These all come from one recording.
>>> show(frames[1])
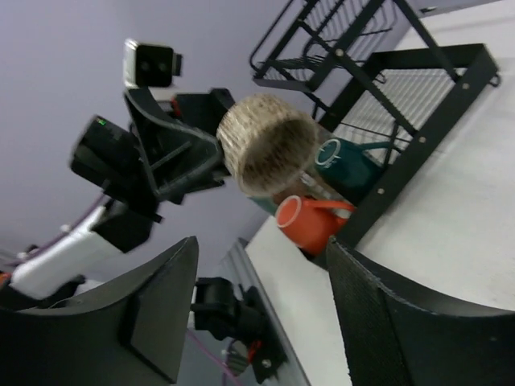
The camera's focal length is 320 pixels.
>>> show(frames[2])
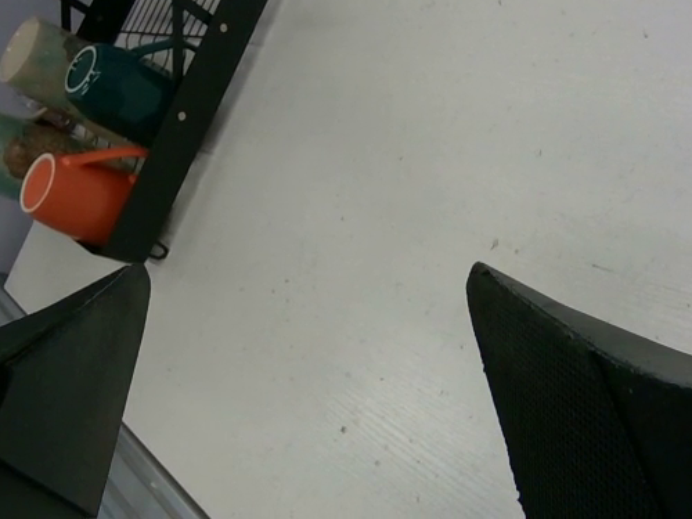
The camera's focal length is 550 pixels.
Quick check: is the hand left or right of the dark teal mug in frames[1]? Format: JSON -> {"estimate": "left"}
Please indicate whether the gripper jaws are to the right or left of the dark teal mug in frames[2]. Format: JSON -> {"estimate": "right"}
